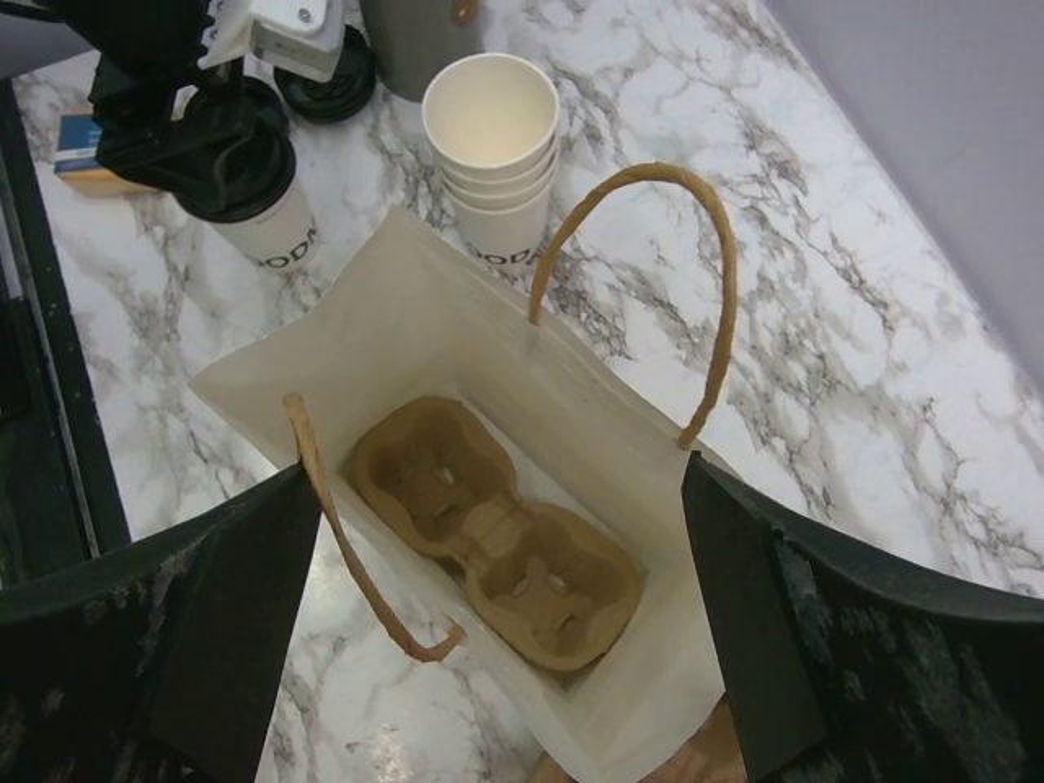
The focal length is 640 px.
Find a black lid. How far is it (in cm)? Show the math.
Position in the image: (331, 101)
Edges: (291, 106), (373, 55)
Size in the image = √((373 − 291)² + (106 − 55)²) = 97 px
Actual size ≈ 8.9 cm
Distance from the camera = focal length × actual size / size in the image = 640 × 8.9 / 97 = 58.7 cm
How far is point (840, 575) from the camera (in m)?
0.081
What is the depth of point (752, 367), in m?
0.526
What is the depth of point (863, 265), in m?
0.551
